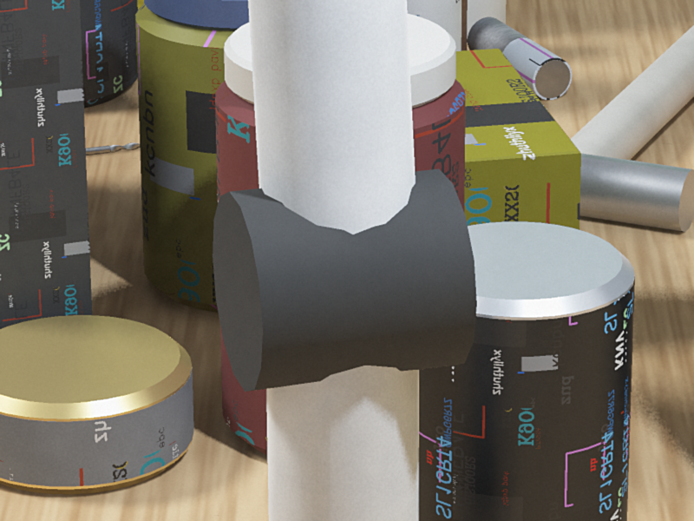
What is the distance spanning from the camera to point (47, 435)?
106.3 cm

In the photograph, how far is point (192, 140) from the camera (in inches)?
46.97

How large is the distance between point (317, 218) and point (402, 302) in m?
0.03

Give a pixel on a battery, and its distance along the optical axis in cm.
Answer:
[524,57], 146.0 cm

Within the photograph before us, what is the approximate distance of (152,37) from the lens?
1.19m

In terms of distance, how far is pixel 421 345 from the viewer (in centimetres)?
86.5

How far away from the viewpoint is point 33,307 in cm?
114.2

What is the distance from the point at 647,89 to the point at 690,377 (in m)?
0.26

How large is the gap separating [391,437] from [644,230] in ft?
1.45

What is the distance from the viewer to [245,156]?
3.471 feet

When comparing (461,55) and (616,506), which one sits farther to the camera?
(461,55)

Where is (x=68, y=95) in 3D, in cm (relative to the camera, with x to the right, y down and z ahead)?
(-10.1, -6.0, 111.7)

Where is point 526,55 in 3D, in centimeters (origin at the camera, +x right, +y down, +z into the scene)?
(8.5, -9.7, 146.0)

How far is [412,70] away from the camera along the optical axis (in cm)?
104.5

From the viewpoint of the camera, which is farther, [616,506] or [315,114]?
[616,506]

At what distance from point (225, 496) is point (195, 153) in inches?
6.83

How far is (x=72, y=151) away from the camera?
1125 millimetres
